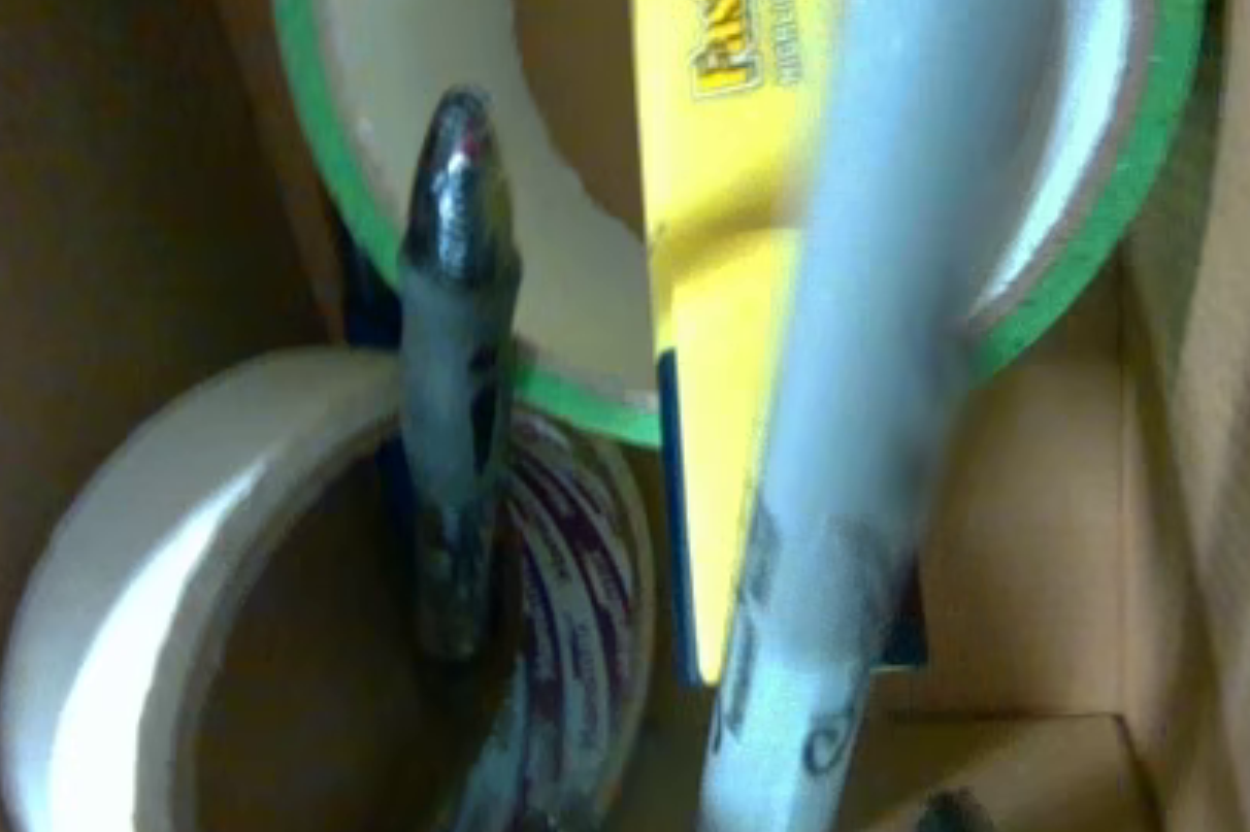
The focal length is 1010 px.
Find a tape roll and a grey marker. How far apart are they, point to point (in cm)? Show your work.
Tape roll: at (184, 518), depth ≈ 10.6 cm
Grey marker: at (456, 248), depth ≈ 10.0 cm
Difference across the image ≈ 4.1 cm
Depth difference = 10.6 − 10.0 = 0.6 cm
Straight-line distance = √(difference across the image² + depth difference²) = √(4.1² + 0.6²) = 4.1 cm
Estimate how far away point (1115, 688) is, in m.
0.179
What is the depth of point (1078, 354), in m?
0.155
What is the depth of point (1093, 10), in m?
0.094
